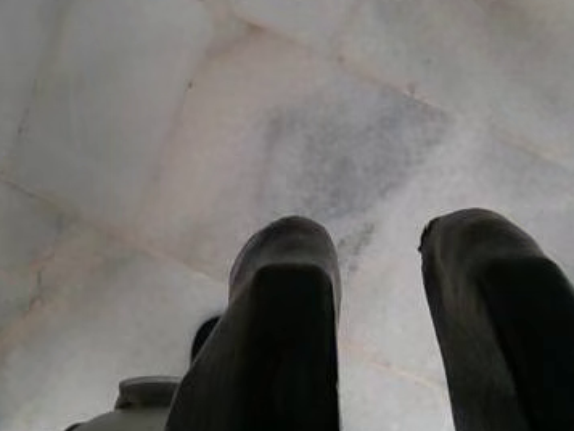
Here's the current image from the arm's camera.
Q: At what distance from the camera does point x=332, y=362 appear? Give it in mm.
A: 71
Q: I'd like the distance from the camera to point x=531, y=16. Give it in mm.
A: 656
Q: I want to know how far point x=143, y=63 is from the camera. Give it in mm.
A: 660
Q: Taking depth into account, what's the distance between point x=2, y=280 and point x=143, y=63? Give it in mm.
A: 265
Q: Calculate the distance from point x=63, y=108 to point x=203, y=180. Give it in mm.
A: 165
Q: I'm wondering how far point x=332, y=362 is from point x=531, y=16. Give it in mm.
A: 675
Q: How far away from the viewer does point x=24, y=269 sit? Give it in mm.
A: 656
